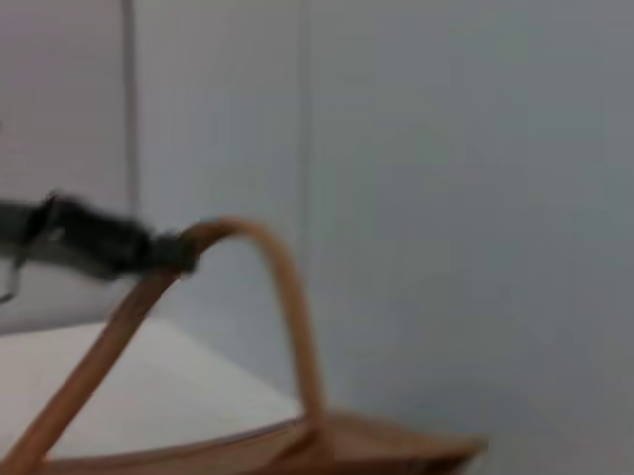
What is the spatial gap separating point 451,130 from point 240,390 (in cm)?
36.4

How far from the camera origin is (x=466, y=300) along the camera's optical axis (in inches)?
20.43

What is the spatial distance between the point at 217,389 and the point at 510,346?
0.347 meters

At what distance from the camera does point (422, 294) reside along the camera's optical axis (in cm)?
55.2

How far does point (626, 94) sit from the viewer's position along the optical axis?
40.4 cm

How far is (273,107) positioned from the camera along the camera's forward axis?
2.234 ft

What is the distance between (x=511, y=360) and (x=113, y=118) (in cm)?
62.7

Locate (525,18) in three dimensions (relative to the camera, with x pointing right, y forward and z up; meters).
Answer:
(0.129, 0.456, 0.136)

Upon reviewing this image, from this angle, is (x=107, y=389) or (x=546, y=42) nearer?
(x=546, y=42)

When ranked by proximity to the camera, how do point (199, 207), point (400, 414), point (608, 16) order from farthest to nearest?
point (199, 207)
point (400, 414)
point (608, 16)

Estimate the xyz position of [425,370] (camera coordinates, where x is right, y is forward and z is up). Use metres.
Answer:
(0.082, 0.558, -0.101)

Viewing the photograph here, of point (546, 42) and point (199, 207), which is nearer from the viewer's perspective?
point (546, 42)

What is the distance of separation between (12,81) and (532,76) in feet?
2.041

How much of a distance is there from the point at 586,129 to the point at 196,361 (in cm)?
53.1

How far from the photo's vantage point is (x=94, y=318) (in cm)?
97.2

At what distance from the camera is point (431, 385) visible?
0.555 meters

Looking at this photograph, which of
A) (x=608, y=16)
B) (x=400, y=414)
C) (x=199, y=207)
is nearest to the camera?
(x=608, y=16)

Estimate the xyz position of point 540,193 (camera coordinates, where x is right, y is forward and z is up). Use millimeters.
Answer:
(140, 461, 28)

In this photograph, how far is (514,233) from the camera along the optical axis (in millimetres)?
480

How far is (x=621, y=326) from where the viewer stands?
42.8 centimetres

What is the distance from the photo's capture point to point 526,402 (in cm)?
48.7

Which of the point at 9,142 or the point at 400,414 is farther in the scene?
the point at 9,142

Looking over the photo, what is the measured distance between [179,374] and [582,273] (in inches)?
18.42
